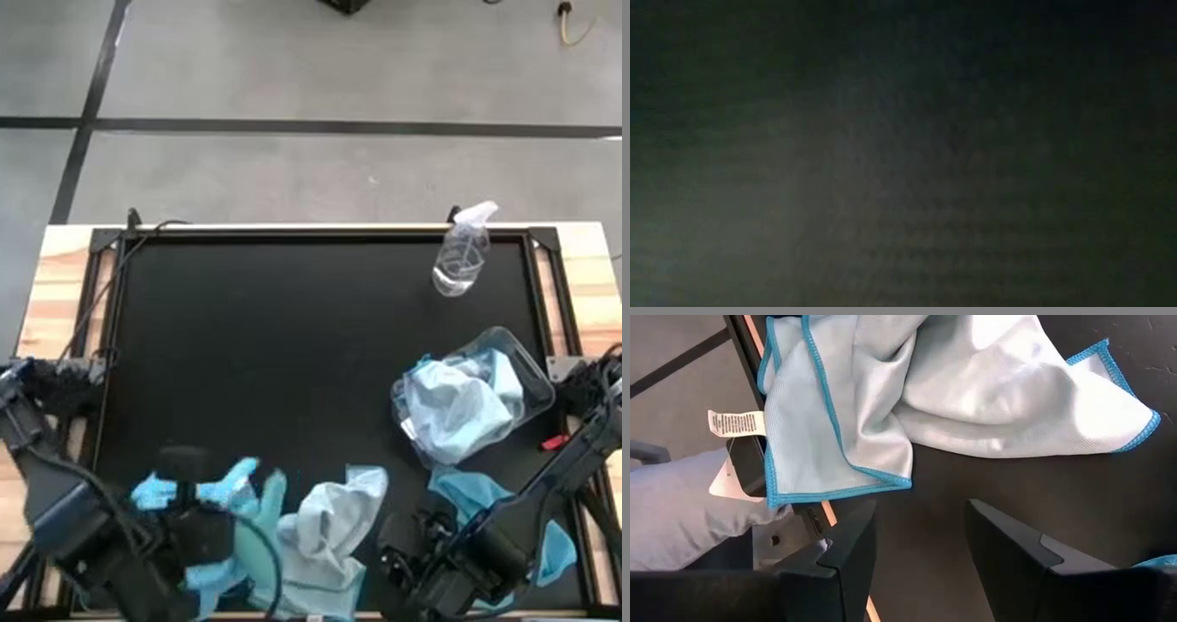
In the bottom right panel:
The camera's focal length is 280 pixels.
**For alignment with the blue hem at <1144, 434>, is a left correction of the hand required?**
No

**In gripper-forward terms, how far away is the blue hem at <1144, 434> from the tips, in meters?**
0.073

